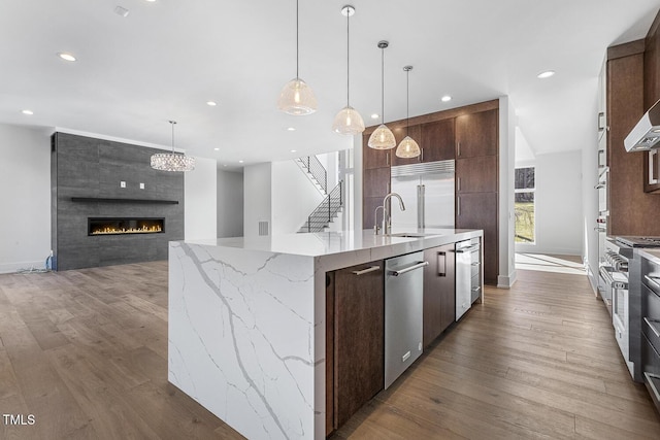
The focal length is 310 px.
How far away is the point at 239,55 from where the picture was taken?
3461 mm

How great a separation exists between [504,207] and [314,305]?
4.50 m

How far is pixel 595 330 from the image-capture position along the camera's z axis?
112 inches

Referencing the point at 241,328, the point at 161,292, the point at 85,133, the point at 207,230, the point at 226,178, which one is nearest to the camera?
the point at 241,328

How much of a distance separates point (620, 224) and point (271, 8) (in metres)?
4.03

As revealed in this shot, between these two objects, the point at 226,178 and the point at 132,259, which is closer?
the point at 132,259

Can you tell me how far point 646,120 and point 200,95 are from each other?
194 inches

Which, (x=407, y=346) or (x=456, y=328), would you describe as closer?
(x=407, y=346)

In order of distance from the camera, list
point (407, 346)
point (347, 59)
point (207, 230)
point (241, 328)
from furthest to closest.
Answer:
1. point (207, 230)
2. point (347, 59)
3. point (407, 346)
4. point (241, 328)

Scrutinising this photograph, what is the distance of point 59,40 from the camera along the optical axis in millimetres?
3154

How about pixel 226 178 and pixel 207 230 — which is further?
pixel 226 178

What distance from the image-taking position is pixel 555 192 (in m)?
8.59

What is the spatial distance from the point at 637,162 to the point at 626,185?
9.8 inches

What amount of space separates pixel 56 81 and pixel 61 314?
10.1ft

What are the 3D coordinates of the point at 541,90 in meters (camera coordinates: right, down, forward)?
(3.11, -1.91, 4.49)

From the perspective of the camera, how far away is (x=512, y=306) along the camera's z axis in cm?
362

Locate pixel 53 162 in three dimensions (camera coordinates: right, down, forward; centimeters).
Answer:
(-572, -119, 632)

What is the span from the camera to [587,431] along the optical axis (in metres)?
1.49

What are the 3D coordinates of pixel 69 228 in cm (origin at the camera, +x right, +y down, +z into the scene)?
(-530, 17, 623)

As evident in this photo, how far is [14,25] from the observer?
2.90 meters

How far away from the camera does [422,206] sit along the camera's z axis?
559 cm

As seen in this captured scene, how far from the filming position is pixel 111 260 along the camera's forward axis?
22.5ft

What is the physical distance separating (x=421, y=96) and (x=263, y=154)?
17.5 feet
